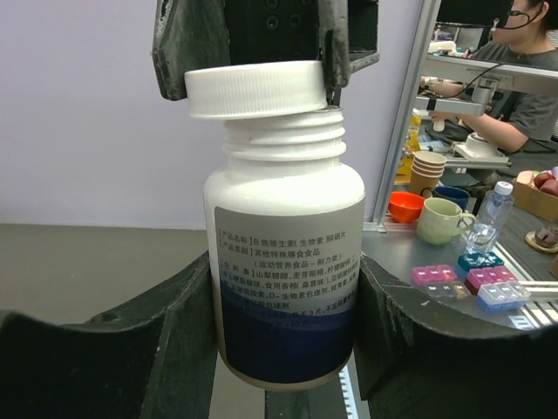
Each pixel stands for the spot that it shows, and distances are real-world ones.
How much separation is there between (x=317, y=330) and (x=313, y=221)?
1.37 inches

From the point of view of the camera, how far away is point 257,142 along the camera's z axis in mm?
86

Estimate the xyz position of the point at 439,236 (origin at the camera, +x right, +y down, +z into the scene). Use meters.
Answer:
(0.378, 0.063, 0.820)

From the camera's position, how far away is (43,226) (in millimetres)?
801

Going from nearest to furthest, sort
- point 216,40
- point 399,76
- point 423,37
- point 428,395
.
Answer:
1. point 428,395
2. point 216,40
3. point 423,37
4. point 399,76

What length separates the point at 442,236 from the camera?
820mm

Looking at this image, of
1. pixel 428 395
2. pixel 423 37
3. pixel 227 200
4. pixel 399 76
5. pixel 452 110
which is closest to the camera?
pixel 428 395

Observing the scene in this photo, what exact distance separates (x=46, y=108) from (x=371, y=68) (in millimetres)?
703

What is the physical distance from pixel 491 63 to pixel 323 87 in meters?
0.888

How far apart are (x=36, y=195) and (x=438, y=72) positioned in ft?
3.394

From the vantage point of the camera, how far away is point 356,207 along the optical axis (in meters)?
0.095

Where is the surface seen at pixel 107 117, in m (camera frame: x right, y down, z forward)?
(-0.385, -0.203, 0.740)

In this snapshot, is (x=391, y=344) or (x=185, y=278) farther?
(x=185, y=278)

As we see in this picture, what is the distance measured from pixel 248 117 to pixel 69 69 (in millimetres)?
789

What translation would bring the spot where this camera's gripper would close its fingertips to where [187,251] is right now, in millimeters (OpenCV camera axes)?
(-215, 74, 615)

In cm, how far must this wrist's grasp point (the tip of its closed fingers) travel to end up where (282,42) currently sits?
9.5

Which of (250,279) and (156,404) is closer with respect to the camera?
(156,404)

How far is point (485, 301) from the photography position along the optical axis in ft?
2.115

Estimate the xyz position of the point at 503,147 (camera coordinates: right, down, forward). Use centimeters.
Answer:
(81.6, -23.4, 125.1)

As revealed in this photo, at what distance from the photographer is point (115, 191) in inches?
32.85

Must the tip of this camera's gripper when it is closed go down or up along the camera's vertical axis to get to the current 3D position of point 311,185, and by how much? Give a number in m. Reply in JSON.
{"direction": "up", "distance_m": 0.026}

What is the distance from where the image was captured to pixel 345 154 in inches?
32.13

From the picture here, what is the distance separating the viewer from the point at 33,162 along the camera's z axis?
0.791m

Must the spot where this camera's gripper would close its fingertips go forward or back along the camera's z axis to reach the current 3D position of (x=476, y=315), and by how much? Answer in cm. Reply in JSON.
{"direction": "forward", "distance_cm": 49.0}

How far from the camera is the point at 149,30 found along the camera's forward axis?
658 millimetres

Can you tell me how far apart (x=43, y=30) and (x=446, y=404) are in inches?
33.86
